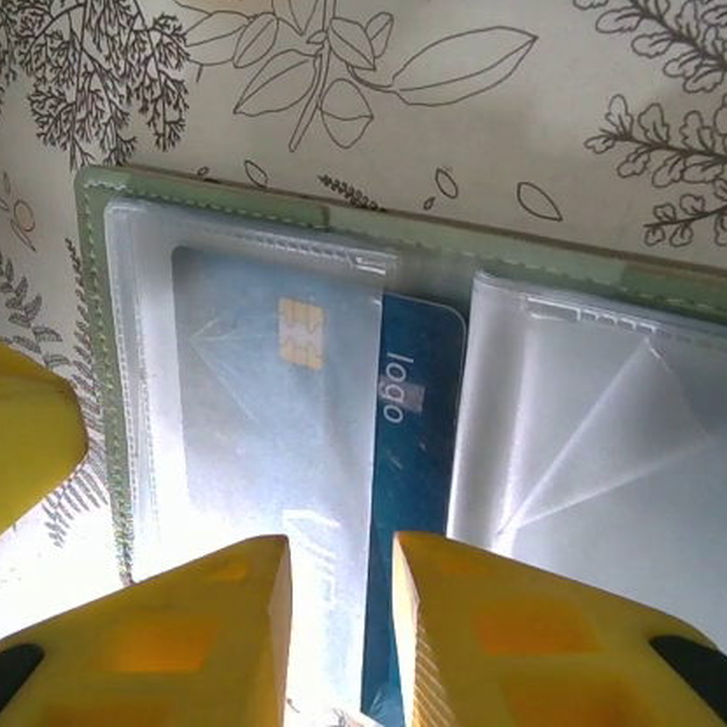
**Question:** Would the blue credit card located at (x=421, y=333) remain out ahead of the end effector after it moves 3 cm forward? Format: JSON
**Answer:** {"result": false}

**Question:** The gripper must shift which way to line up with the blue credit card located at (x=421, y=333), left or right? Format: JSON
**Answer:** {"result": "right"}

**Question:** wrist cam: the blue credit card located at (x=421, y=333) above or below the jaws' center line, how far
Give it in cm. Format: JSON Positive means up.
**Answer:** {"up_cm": 2.7}

